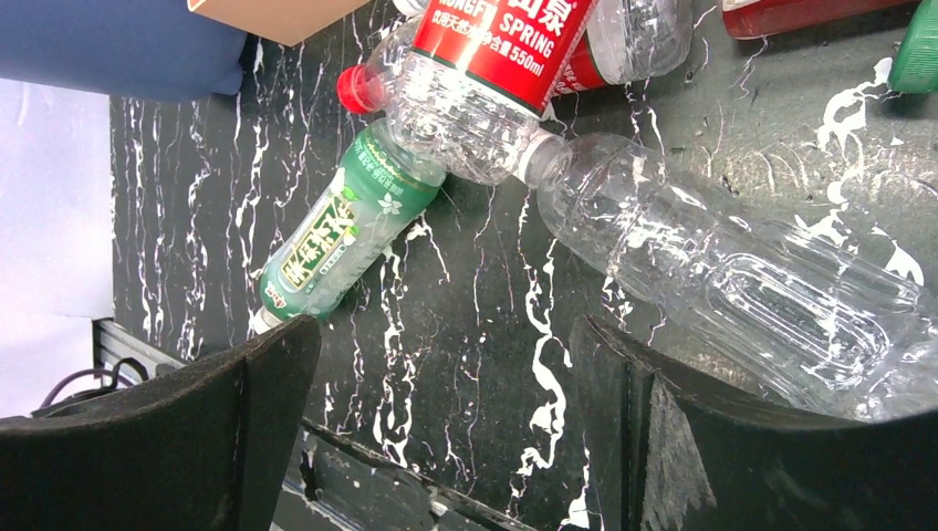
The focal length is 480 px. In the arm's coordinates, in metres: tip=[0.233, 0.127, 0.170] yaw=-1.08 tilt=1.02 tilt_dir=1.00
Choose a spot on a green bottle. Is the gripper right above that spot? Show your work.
Green bottle: at (385, 183)
Where the gripper would land: (619, 291)
Offset right in the picture ≈ -0.127 m
Offset up in the picture ≈ 0.066 m
Picture right, in the arm's axes = (cos(yaw), sin(yaw)) = (cos(-1.08), sin(-1.08)) = (0.471, -0.882)
Picture up, in the arm's axes = (-sin(yaw), cos(yaw)) = (0.882, 0.471)
Move = offset right × picture right + offset up × picture up = -0.127 × (0.471, -0.882) + 0.066 × (0.882, 0.471) = (-0.002, 0.143) m
Goal = tip + move = (0.233, 0.127) + (-0.002, 0.143) = (0.231, 0.270) m
Length of the move = √((-0.002)² + 0.143²) = 0.143 m
Lined up (within 0.02 m)? 0.143 ≥ 0.02, so no
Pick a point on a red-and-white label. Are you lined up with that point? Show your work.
Red-and-white label: at (499, 39)
Where the gripper would land: (619, 291)
Offset right in the picture ≈ -0.003 m
Offset up in the picture ≈ 0.100 m
Picture right, in the arm's axes = (cos(yaw), sin(yaw)) = (cos(-1.08), sin(-1.08)) = (0.471, -0.882)
Picture up, in the arm's axes = (-sin(yaw), cos(yaw)) = (0.882, 0.471)
Move = offset right × picture right + offset up × picture up = -0.003 × (0.471, -0.882) + 0.100 × (0.882, 0.471) = (0.087, 0.050) m
Goal = tip + move = (0.233, 0.127) + (0.087, 0.050) = (0.320, 0.177) m
Length of the move = √(0.087² + 0.050²) = 0.100 m
Lined up (within 0.02 m)? 0.100 ≥ 0.02, so no
